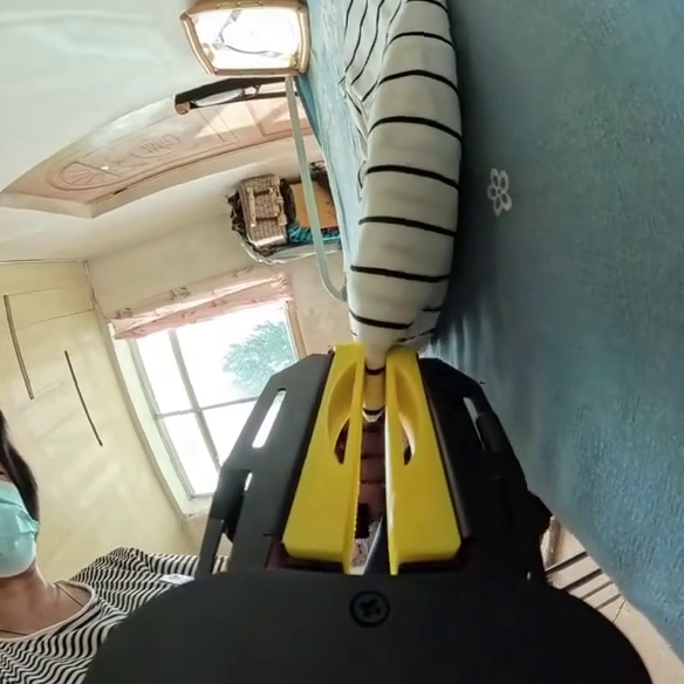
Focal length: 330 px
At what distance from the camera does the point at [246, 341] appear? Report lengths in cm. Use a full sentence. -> The point at [246, 341] has a depth from the camera of 395.9 centimetres.
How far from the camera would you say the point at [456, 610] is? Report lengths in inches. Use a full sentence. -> The distance between the lens and the point at [456, 610] is 1.6 inches.
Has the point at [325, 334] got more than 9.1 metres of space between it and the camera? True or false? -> false
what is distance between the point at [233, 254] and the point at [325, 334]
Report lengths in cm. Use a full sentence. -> In the real scene, the point at [233, 254] and the point at [325, 334] are separated by 137.9 centimetres, point to point.
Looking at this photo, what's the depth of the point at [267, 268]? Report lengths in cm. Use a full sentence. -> Measured from the camera, the point at [267, 268] is 355.9 centimetres away.
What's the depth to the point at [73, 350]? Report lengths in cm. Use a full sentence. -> The depth of the point at [73, 350] is 310.7 centimetres.
